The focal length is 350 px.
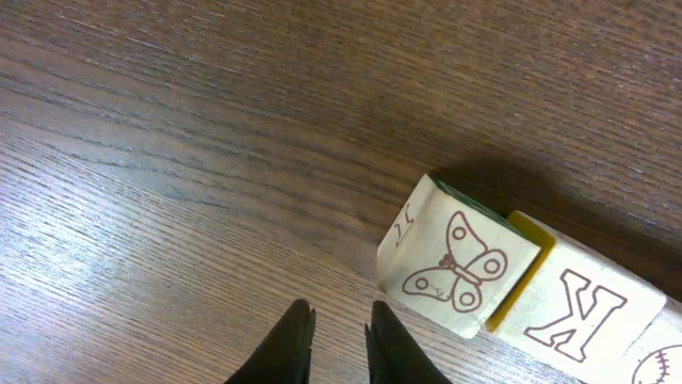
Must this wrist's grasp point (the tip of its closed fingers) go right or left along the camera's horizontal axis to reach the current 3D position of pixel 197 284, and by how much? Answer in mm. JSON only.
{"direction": "left", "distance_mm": 53}

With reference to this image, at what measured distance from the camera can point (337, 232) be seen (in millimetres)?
120

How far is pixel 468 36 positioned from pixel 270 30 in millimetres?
61

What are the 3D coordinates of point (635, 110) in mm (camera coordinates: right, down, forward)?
(88, -24, 102)

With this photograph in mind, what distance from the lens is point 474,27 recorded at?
102 mm

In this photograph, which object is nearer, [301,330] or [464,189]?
[301,330]

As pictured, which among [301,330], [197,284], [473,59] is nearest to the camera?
[301,330]

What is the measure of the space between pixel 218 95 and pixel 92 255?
0.268 feet

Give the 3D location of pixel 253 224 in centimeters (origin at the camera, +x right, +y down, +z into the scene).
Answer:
(-3.0, 1.2, 12.3)

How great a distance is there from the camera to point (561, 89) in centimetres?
10.3

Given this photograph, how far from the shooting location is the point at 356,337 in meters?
0.126

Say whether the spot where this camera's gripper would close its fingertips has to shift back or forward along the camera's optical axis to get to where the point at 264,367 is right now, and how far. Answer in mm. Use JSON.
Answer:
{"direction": "back", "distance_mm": 35}

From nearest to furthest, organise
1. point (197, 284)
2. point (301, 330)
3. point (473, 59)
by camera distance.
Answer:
1. point (301, 330)
2. point (473, 59)
3. point (197, 284)

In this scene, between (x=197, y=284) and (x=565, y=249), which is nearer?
(x=565, y=249)

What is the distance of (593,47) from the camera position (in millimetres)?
100

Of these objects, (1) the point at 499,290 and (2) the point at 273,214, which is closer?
(1) the point at 499,290

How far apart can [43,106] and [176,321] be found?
9.3 cm

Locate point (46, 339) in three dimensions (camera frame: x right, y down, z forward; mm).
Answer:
(-122, 62, 143)

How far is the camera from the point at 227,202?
12.2cm

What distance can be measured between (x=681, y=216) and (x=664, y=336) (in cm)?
4.5

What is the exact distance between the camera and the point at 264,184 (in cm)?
11.9

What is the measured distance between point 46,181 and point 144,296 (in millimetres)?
57

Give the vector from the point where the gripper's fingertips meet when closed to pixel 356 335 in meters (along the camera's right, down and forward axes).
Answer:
(0.007, 0.018, 0.032)

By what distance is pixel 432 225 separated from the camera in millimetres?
83

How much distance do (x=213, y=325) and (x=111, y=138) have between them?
0.079m

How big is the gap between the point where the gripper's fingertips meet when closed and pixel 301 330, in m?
0.021

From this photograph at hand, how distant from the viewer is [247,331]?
0.131 metres
